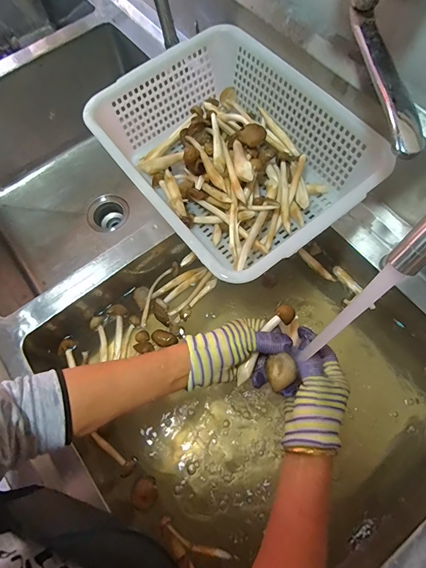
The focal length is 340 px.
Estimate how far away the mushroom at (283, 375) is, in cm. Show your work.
Edge pixels: (280, 352), (280, 392)
Physical span ≈ 4.7 cm
Span in the image = 392 - 352 = 40 px
Distance = focal length · physical span / span in the image = 340 · 4.7 / 40 = 40.0 cm
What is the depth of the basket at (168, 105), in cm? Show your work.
Edge pixels: (161, 53), (318, 235)
Physical span ≈ 37.6 cm
Span in the image = √((318 - 161)² + (235 - 53)²) = 240 px
Distance = focal length · physical span / span in the image = 340 · 37.6 / 240 = 53.3 cm
